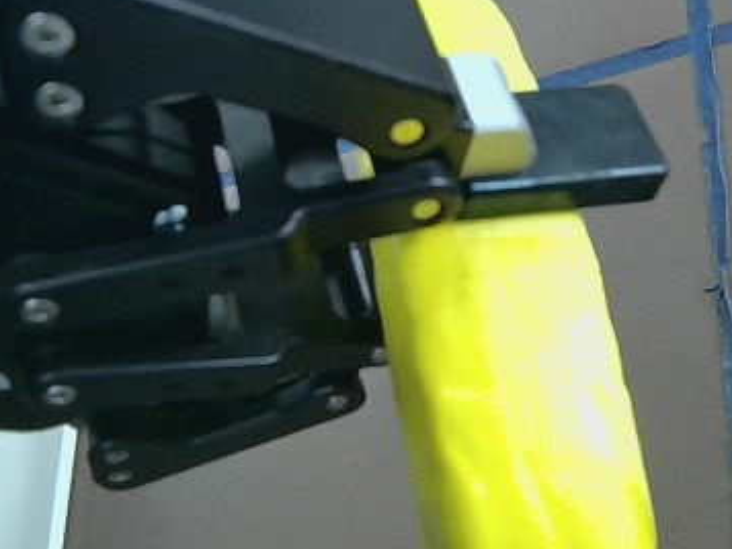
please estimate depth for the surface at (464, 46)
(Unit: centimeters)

Roughly 17.0 cm.

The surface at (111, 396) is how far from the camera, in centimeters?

Approximately 17.2 cm.

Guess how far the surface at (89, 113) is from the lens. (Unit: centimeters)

Estimated at 13.2 cm.

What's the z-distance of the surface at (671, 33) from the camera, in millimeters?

Close to 415 mm.

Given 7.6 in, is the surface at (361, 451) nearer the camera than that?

no

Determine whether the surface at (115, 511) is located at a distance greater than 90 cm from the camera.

no

